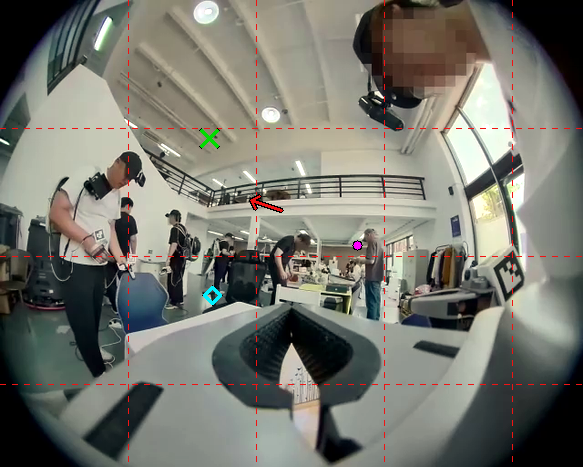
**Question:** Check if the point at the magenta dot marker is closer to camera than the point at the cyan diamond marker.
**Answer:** no

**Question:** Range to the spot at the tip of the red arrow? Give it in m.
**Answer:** approx. 4.95 m

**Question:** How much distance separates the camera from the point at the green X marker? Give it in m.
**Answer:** approx. 4.96 m

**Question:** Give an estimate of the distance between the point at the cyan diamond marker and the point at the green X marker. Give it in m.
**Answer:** approx. 6.86 m

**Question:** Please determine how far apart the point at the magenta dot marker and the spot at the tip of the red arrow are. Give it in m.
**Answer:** approx. 5.31 m

